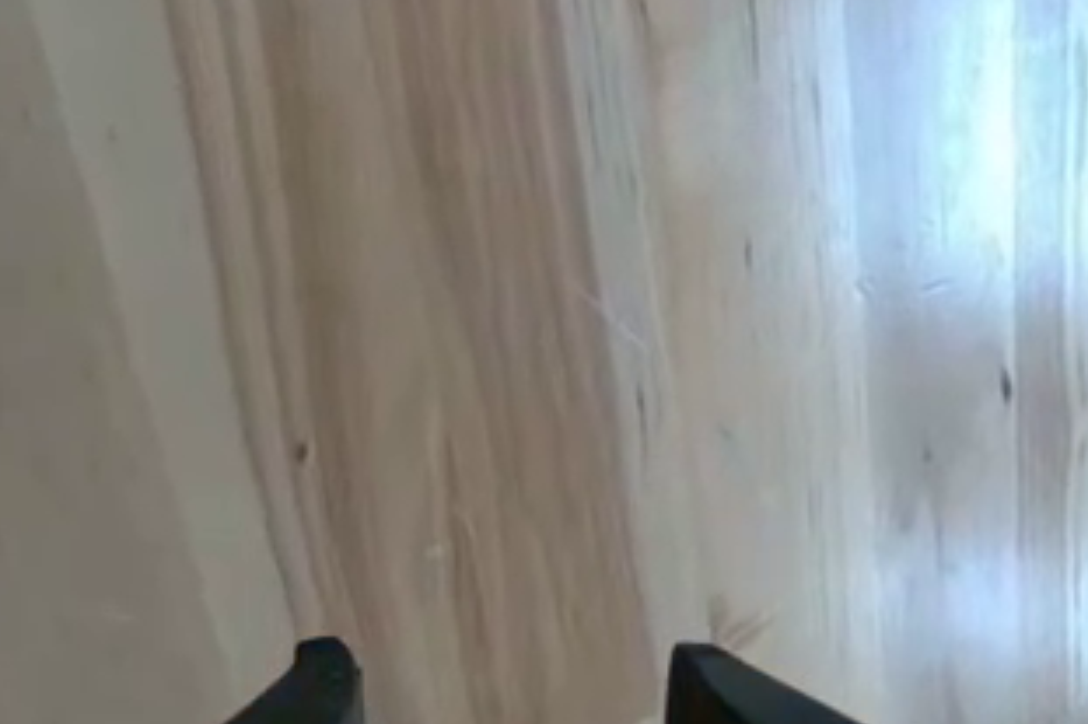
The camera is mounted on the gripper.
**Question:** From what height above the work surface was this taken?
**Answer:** about 154 mm

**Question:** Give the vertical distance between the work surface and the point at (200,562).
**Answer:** about 0 mm

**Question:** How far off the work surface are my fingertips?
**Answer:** about 71 mm

